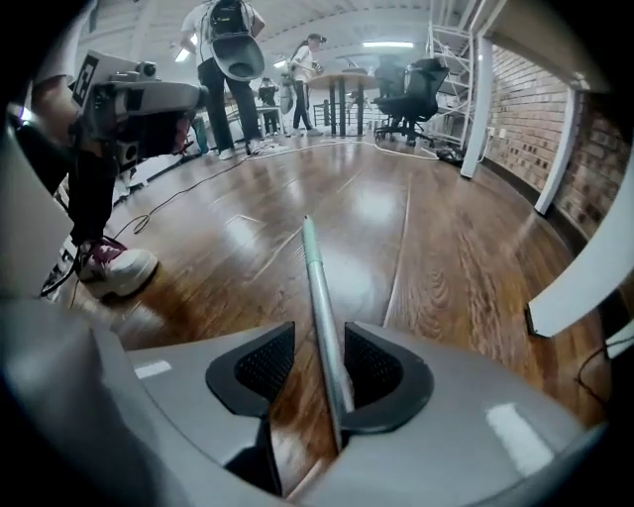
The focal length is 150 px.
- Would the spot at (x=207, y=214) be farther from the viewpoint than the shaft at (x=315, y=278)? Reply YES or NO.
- YES
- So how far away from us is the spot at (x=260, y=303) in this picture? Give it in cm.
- Around 16 centimeters
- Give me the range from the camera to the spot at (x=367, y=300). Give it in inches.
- Around 6 inches
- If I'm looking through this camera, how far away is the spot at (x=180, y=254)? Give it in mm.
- Around 233 millimeters
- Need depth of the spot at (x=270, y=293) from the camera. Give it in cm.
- Around 17 centimeters
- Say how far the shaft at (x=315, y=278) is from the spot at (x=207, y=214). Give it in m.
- Around 0.36 meters
